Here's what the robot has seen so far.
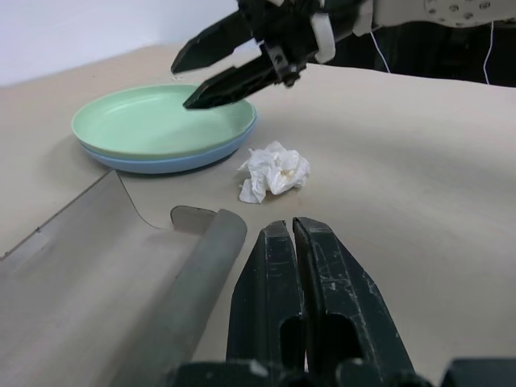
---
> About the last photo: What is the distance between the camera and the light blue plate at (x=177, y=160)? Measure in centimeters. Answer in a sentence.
The camera sees the light blue plate at (x=177, y=160) at a depth of 27.8 centimeters.
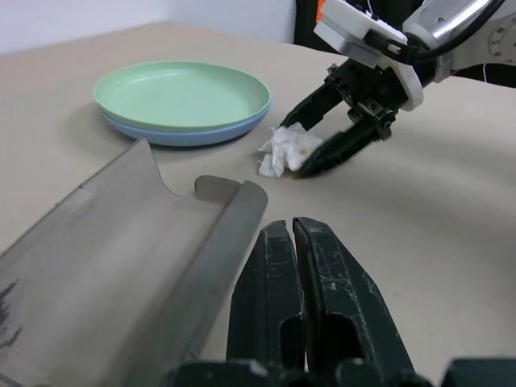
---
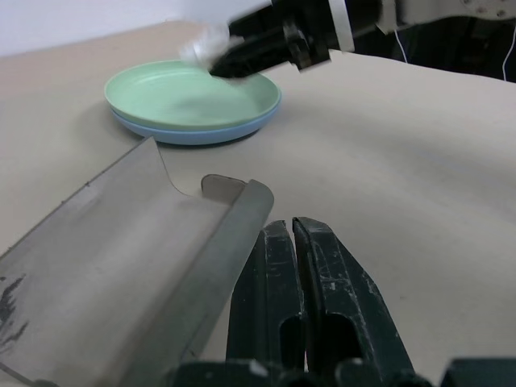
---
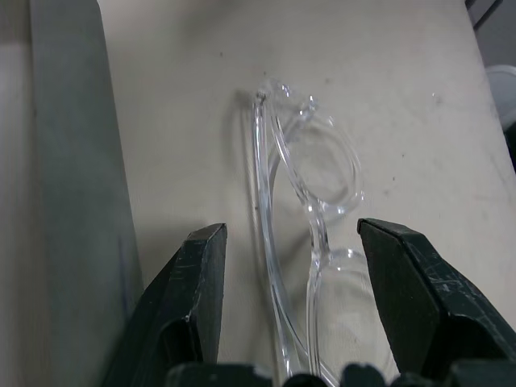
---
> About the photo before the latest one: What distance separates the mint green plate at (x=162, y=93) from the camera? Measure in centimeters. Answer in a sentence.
The depth of the mint green plate at (x=162, y=93) is 37.2 centimeters.
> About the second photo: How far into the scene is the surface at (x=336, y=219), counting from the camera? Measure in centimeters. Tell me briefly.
The surface at (x=336, y=219) is at a depth of 23.3 centimeters.
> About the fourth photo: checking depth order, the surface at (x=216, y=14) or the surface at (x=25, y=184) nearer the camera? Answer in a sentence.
Depth-wise, of the surface at (x=216, y=14) and the surface at (x=25, y=184), the nearer is the surface at (x=25, y=184).
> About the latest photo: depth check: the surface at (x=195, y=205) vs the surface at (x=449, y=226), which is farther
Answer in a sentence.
Between the surface at (x=449, y=226) and the surface at (x=195, y=205), the one that lies farther from the camera is the surface at (x=449, y=226).
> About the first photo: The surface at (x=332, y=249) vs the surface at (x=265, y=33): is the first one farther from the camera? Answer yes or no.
No.
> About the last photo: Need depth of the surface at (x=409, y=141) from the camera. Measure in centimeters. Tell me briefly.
The surface at (x=409, y=141) sits 15.5 centimeters from the camera.
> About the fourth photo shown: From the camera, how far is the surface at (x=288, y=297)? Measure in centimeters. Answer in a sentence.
Looking through the camera, the surface at (x=288, y=297) is about 11.8 centimeters away.
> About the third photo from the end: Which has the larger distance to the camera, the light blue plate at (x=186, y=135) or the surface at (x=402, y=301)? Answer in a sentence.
Of the light blue plate at (x=186, y=135) and the surface at (x=402, y=301), the camera is farther from the light blue plate at (x=186, y=135).
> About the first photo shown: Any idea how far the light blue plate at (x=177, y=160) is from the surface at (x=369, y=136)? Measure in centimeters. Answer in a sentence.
The actual distance between the light blue plate at (x=177, y=160) and the surface at (x=369, y=136) is close to 20.7 centimeters.
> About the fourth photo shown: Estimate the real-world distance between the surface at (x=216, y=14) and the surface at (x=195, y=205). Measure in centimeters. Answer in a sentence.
The Euclidean distance from the surface at (x=216, y=14) to the surface at (x=195, y=205) measures 9.7 centimeters.
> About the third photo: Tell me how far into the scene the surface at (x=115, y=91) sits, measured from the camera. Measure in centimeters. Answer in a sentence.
The distance from the camera to the surface at (x=115, y=91) is 34.4 centimeters.
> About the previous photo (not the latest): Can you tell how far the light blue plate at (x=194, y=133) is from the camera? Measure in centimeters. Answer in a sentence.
The camera's distance to the light blue plate at (x=194, y=133) comes out to 28.5 centimeters.
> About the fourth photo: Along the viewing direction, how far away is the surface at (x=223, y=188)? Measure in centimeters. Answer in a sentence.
The estimated depth of the surface at (x=223, y=188) from the camera is 12.8 centimeters.
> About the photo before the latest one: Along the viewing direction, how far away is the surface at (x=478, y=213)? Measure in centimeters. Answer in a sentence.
The camera is separated from the surface at (x=478, y=213) by 24.0 centimeters.
